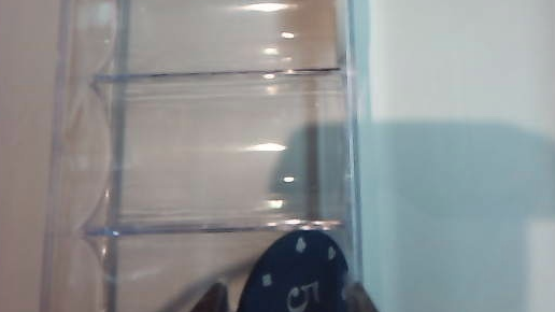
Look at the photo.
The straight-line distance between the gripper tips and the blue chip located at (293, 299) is 0.013 m.
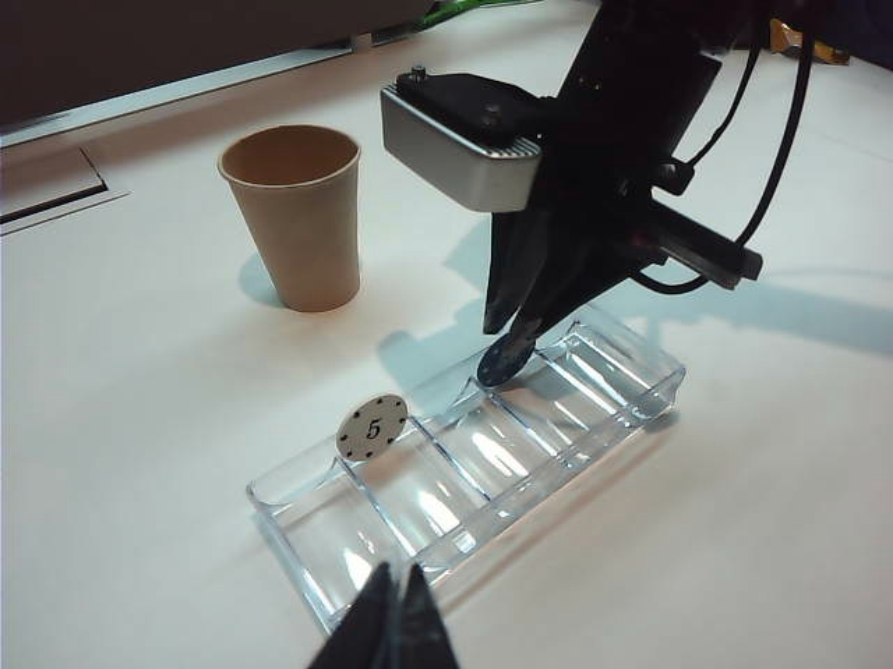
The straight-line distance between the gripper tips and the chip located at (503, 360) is 0.235 m.
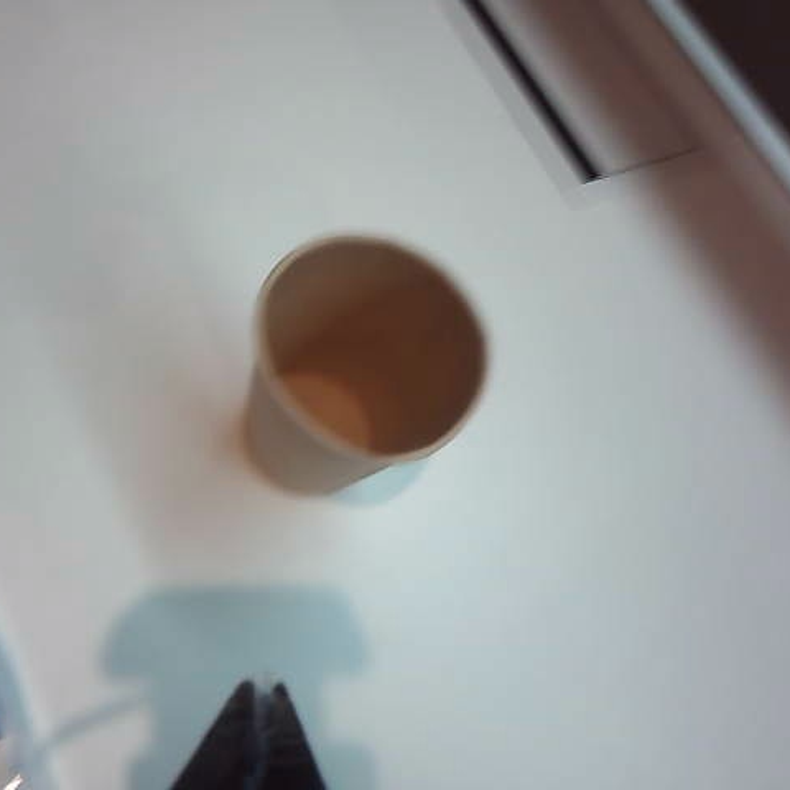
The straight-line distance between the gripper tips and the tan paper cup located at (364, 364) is 0.209 m.
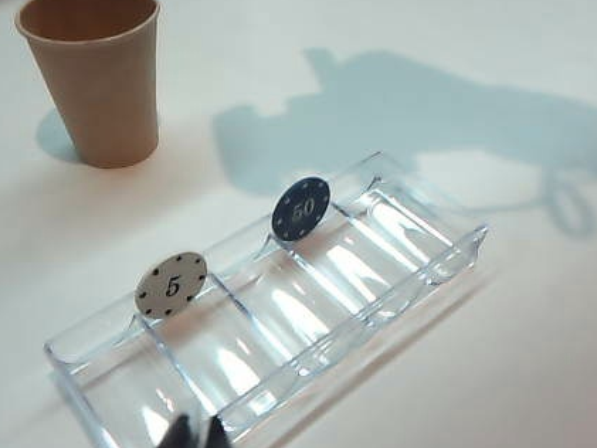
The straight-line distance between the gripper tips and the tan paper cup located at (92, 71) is 0.275 m.
